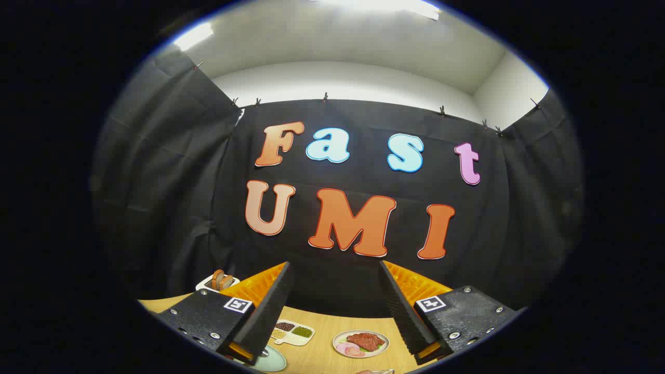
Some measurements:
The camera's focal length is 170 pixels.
Please tell me the depth of pixel (441, 116) as seen from the camera.
The depth is 76.8cm.
Which one is more distant from the lens: pixel (253, 197) or pixel (414, 194)?
Pixel (253, 197), by depth.
Depth of pixel (305, 135) from the viewer?
Its depth is about 87.0cm.
Quick check: how far is pixel (465, 152) from pixel (414, 194)?
About 42.6cm apart.
